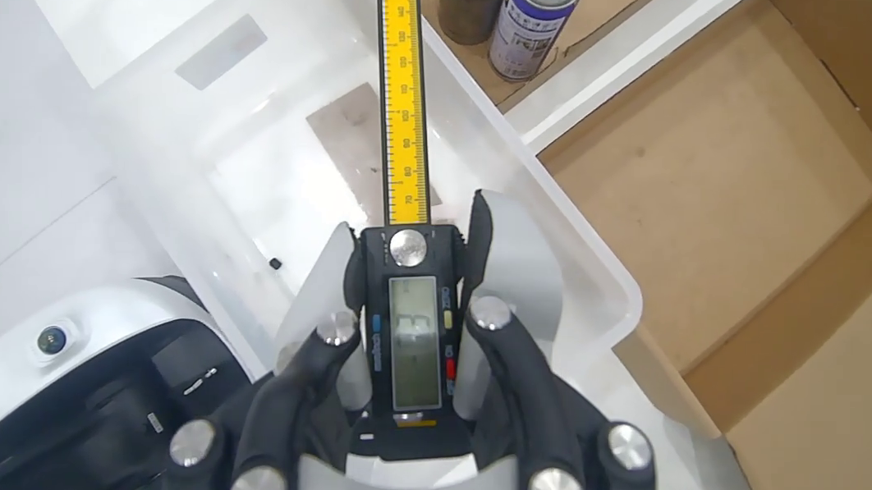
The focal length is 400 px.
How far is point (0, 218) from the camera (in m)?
0.987
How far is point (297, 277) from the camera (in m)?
0.307
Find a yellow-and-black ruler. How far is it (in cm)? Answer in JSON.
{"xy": [406, 191], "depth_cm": 12.7}
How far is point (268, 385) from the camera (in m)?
0.076
